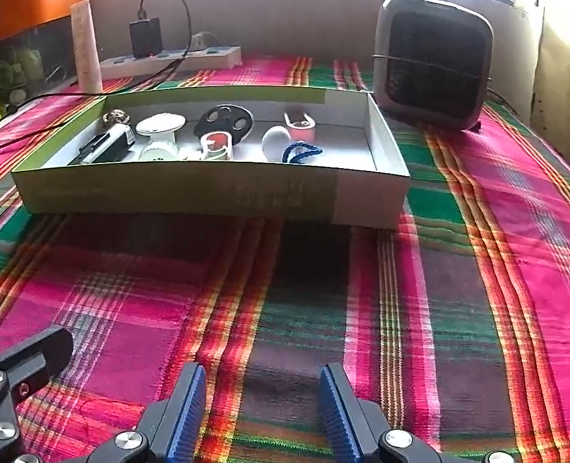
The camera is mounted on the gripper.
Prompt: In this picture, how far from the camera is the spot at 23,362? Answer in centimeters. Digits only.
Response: 9.2

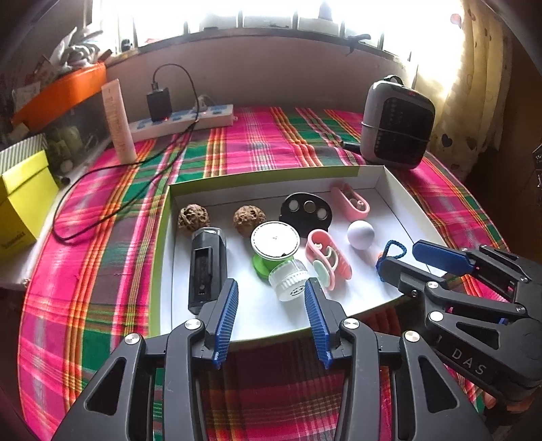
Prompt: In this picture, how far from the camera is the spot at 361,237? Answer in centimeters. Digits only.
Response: 16.7

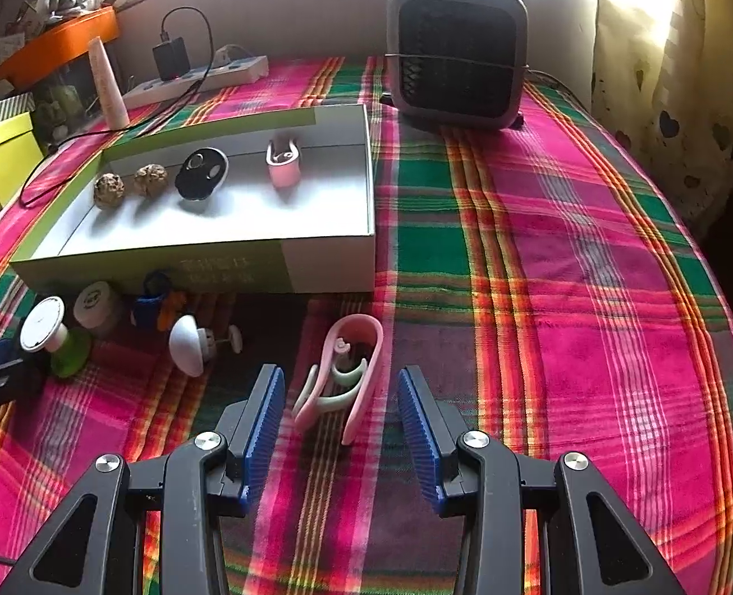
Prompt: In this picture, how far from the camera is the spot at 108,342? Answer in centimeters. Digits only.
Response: 14.5

